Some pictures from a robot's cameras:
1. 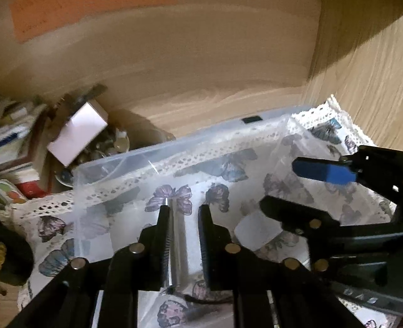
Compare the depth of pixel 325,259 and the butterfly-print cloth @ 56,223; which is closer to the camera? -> Pixel 325,259.
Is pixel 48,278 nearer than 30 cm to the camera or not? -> Yep.
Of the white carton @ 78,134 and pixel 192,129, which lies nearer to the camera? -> The white carton @ 78,134.
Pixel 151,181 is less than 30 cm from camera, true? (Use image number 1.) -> Yep.
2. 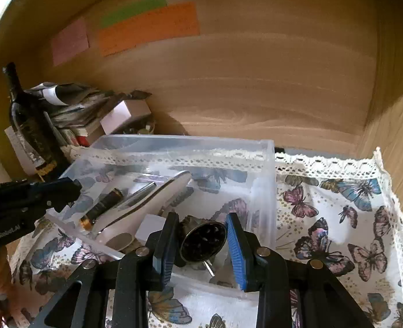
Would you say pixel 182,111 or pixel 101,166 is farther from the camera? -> Pixel 182,111.
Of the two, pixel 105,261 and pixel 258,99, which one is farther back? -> Pixel 258,99.
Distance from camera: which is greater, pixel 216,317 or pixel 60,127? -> Pixel 60,127.
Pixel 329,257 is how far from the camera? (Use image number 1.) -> ~7.8 cm.
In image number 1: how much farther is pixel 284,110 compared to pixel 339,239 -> ~29.8 cm.
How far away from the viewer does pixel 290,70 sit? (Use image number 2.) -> ~23.2 cm.
